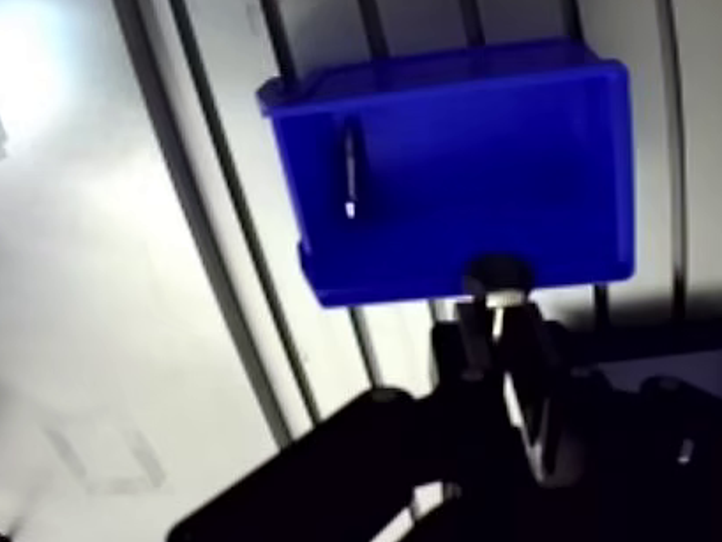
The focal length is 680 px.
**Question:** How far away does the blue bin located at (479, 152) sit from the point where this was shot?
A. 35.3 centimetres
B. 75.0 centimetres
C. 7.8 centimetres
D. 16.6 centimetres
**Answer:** A

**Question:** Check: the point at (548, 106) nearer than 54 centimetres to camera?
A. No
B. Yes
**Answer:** B

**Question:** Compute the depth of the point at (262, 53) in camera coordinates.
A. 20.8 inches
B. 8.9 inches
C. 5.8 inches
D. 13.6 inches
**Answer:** D

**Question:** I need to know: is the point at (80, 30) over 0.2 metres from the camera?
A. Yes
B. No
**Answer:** A

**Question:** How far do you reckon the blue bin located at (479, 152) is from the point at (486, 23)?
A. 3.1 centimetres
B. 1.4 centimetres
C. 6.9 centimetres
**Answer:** C

